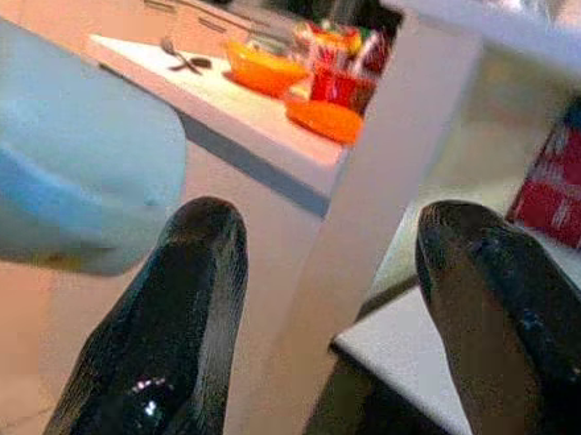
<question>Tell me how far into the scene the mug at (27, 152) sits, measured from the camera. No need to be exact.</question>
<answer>Approximately 7 inches.</answer>
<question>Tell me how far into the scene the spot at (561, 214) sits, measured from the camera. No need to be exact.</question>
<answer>Approximately 37 inches.</answer>
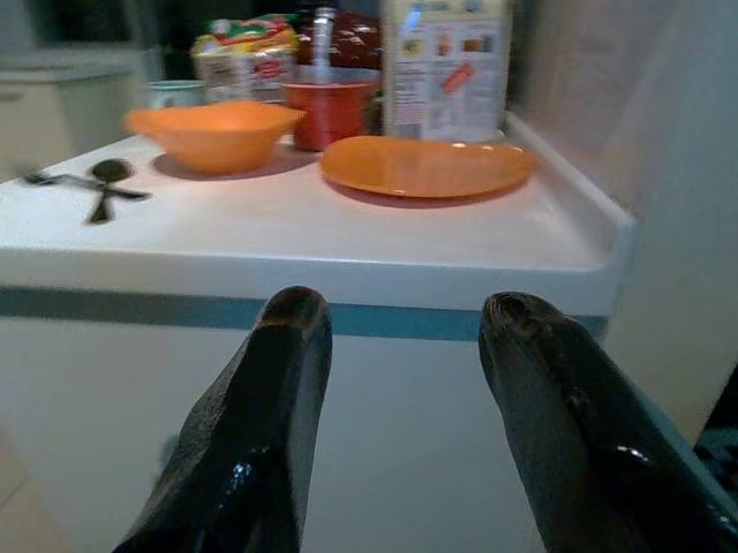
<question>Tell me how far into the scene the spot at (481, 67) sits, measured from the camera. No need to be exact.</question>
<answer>Approximately 21 inches.</answer>
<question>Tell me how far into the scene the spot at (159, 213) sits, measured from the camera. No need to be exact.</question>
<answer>Approximately 15 inches.</answer>
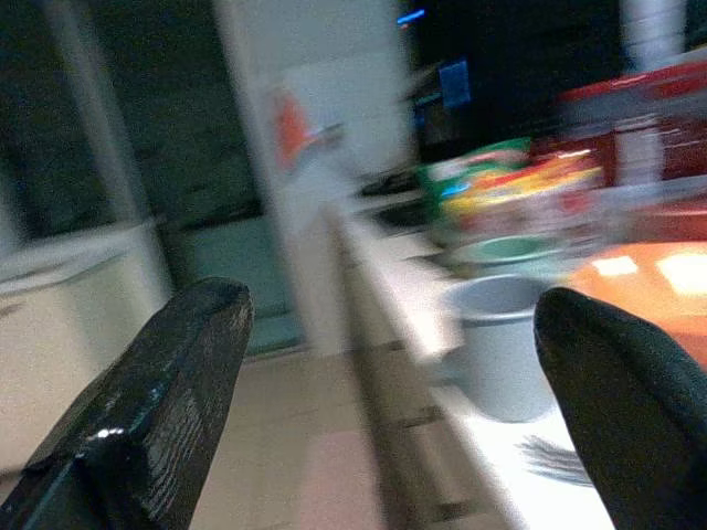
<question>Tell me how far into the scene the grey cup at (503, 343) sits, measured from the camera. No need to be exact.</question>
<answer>Approximately 12 inches.</answer>
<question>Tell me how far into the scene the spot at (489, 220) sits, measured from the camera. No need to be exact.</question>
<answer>Approximately 19 inches.</answer>
